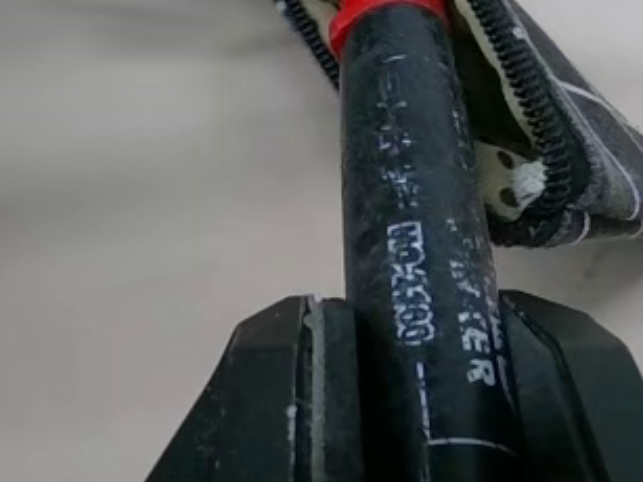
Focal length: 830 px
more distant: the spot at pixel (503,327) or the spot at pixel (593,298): spot at pixel (593,298)
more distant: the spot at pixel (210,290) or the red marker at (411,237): spot at pixel (210,290)
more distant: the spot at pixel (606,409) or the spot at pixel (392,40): spot at pixel (392,40)
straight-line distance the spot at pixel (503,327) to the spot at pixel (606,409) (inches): 0.7
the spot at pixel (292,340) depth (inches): 3.0
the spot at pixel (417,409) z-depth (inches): 2.9
